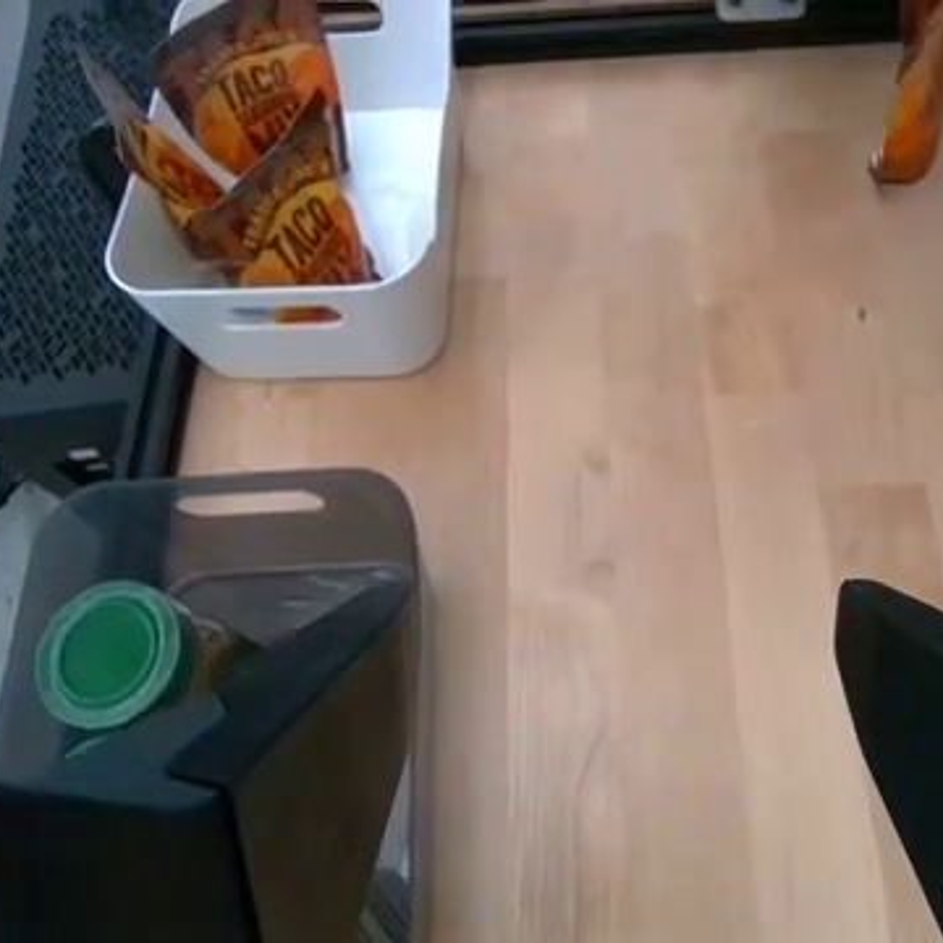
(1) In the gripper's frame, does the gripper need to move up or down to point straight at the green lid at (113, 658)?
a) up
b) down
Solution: b
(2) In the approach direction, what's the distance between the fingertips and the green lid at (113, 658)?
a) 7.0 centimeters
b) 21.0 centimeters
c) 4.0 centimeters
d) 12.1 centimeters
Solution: d
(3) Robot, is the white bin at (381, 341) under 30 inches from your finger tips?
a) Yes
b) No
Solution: a
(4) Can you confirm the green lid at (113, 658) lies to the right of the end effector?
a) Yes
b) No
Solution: b
